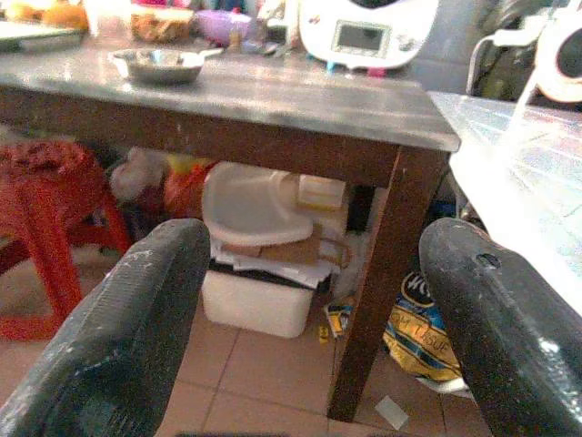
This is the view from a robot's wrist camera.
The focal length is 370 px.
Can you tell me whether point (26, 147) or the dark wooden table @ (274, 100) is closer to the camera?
the dark wooden table @ (274, 100)
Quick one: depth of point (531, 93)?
about 0.731 m
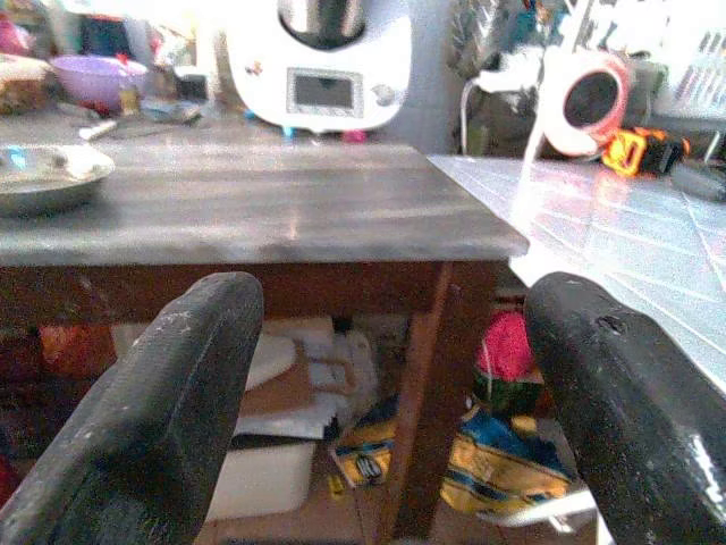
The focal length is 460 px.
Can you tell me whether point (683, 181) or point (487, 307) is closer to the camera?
point (487, 307)
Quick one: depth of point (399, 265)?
about 0.439 m
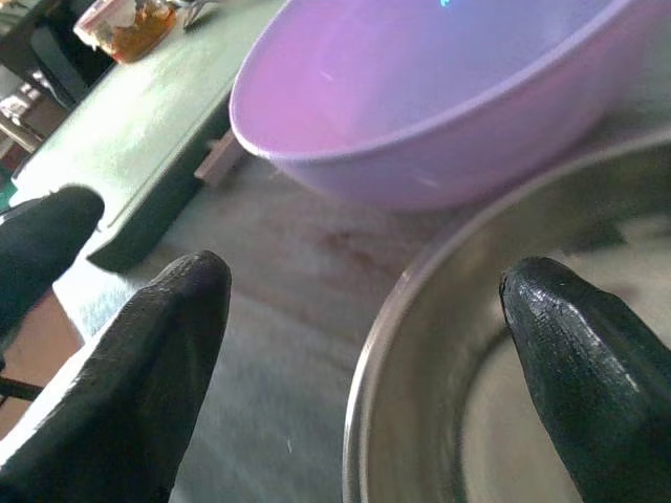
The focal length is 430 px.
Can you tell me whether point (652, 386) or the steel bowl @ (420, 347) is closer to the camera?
point (652, 386)
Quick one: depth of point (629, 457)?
about 0.060 m
